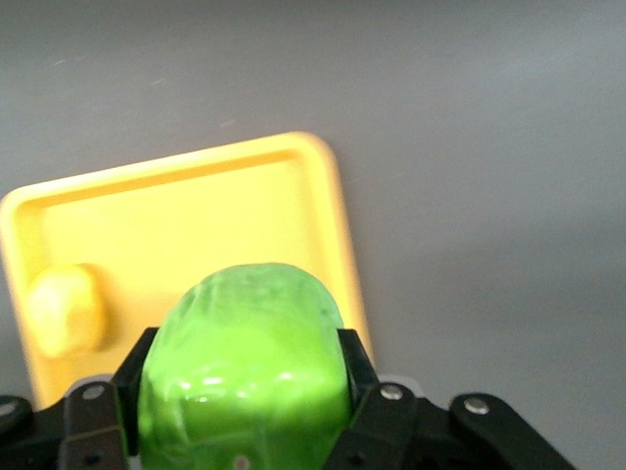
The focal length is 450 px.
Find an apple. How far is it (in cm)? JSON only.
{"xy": [244, 365], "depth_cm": 10.9}
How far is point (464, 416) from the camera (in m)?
0.103
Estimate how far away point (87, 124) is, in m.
0.446
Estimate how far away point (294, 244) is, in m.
0.439
